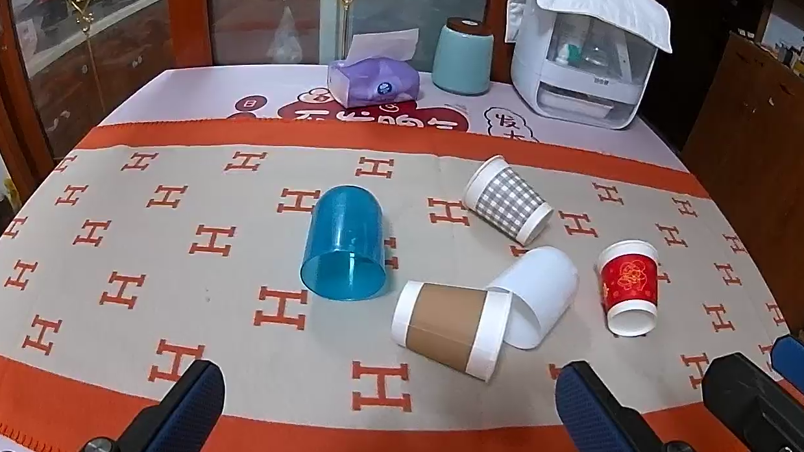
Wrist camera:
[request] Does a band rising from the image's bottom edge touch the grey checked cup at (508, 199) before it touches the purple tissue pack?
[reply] yes
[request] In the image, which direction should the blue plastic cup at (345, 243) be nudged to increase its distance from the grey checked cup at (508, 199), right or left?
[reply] left
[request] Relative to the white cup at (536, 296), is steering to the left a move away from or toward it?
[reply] away from
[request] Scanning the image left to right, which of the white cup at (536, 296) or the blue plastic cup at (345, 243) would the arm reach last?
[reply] the white cup
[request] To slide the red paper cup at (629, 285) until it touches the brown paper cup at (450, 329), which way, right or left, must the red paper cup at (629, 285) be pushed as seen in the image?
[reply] left
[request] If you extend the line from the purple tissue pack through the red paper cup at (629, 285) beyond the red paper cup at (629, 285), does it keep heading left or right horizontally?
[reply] right
